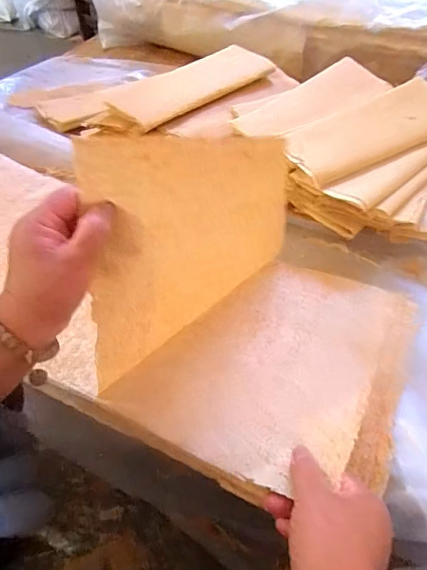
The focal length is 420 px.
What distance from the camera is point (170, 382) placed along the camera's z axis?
421 mm

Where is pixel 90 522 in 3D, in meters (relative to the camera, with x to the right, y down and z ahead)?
(-0.228, 0.440, 0.778)

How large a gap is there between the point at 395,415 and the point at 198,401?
19.1 centimetres

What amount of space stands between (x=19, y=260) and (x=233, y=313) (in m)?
0.244

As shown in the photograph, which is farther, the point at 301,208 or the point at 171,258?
the point at 301,208

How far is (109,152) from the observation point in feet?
1.090

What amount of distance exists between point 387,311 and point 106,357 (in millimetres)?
313

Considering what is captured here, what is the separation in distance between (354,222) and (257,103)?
0.251 meters

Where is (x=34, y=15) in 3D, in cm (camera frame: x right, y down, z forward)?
(-88.9, -133.7, 207.9)

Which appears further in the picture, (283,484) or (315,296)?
(315,296)

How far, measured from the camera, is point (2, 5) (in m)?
2.123

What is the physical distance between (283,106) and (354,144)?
0.130 meters

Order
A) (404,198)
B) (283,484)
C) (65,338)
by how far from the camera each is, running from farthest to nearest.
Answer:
(404,198), (65,338), (283,484)

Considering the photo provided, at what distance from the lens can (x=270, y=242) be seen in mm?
512

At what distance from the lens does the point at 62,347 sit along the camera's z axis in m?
0.449

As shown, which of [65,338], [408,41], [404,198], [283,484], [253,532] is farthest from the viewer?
[408,41]

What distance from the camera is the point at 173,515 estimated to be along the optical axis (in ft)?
2.108

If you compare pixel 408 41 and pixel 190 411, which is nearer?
pixel 190 411

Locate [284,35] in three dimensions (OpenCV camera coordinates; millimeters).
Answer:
(138, -484, 812)

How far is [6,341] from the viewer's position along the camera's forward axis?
29.9 cm

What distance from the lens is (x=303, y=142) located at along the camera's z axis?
0.567 meters

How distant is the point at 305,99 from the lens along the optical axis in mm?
625

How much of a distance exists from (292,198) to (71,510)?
69.1 cm
